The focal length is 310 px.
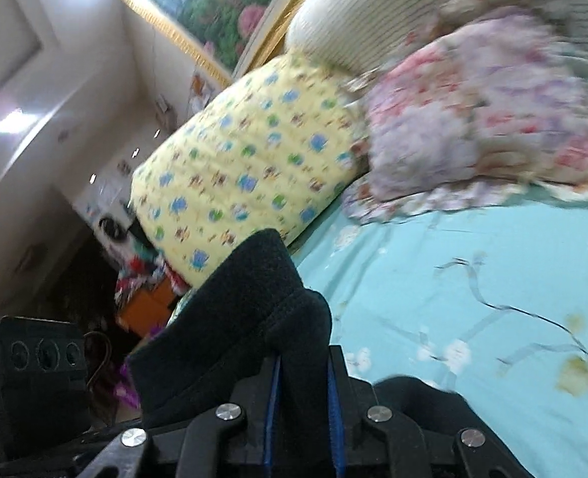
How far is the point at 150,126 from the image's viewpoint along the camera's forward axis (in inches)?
107.93

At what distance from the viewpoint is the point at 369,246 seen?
0.460 metres

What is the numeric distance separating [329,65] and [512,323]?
57.5cm

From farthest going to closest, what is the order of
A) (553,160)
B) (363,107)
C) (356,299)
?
(363,107)
(356,299)
(553,160)

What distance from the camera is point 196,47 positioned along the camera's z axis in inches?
49.40

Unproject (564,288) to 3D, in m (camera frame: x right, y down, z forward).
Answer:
(0.230, 0.034, 0.186)

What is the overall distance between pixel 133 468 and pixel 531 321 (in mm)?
280

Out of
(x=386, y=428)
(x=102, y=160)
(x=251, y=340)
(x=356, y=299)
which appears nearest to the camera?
(x=386, y=428)

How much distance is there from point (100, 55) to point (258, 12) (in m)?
1.693

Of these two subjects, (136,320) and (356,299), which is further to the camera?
(136,320)

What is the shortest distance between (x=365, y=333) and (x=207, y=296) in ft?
0.892

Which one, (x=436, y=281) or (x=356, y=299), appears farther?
(x=356, y=299)

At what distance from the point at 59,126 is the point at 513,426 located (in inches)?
118.34

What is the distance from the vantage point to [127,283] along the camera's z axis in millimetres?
2386

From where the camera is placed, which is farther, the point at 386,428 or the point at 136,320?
the point at 136,320

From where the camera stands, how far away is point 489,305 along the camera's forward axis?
243mm

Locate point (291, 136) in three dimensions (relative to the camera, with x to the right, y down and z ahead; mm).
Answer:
(-5, -196, 569)

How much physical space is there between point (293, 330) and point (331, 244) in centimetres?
42.6

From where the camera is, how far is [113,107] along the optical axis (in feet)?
7.695

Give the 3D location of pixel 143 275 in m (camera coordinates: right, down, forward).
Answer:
(-1.391, 0.305, 2.616)

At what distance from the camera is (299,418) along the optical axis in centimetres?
11.0

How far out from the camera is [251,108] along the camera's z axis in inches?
23.38

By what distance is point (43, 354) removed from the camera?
5.47 inches
